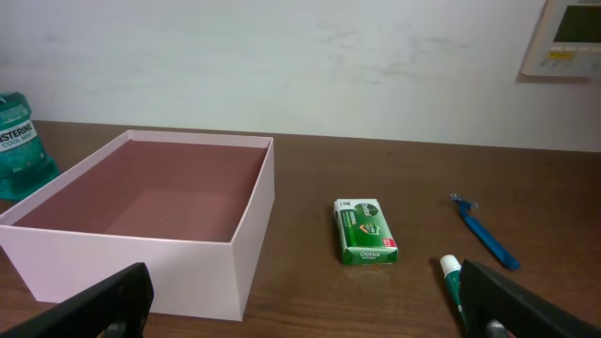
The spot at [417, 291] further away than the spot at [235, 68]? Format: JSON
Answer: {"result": false}
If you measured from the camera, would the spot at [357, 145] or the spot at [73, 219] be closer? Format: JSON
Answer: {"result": "spot at [73, 219]"}
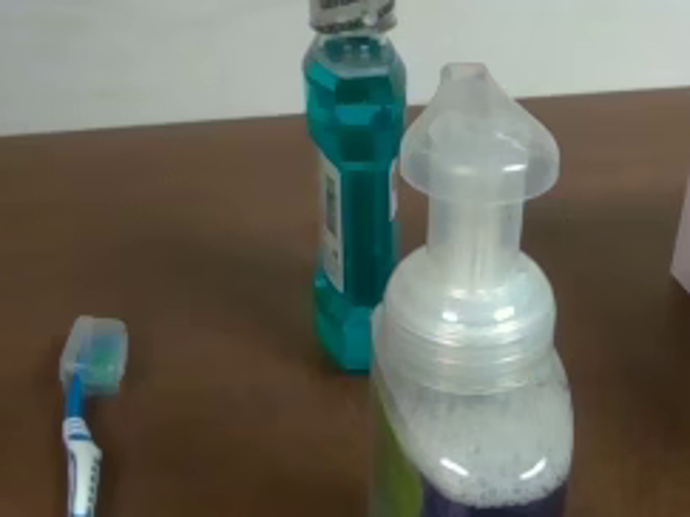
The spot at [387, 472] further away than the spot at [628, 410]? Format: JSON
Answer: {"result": false}
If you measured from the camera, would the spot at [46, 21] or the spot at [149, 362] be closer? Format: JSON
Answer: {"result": "spot at [149, 362]"}
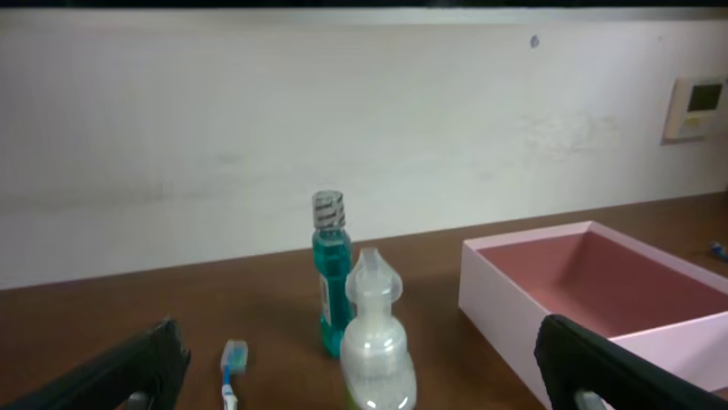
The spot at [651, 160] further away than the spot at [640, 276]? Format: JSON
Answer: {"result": true}
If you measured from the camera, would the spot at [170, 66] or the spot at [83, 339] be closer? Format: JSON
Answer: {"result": "spot at [83, 339]"}
